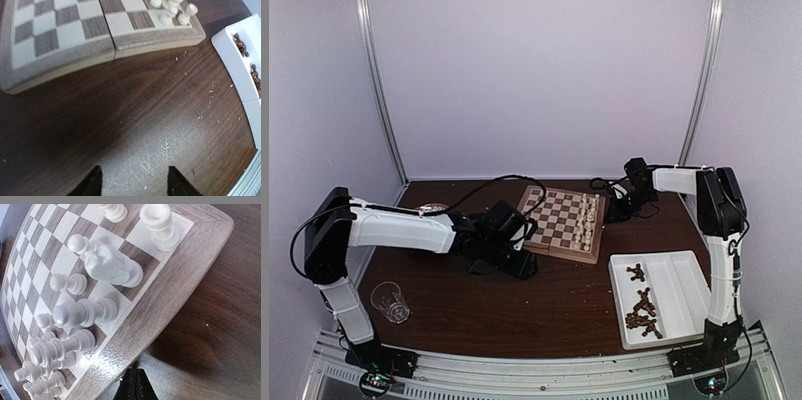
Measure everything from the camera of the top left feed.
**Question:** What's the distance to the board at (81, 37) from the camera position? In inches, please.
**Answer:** 5.1 in

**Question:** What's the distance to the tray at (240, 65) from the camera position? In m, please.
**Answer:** 0.178 m

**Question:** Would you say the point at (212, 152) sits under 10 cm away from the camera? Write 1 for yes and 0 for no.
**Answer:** 0

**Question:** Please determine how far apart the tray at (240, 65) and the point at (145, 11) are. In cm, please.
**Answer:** 17.6 cm

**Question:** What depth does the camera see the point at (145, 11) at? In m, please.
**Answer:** 0.151 m

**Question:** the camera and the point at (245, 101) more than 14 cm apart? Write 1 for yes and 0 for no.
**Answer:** 1

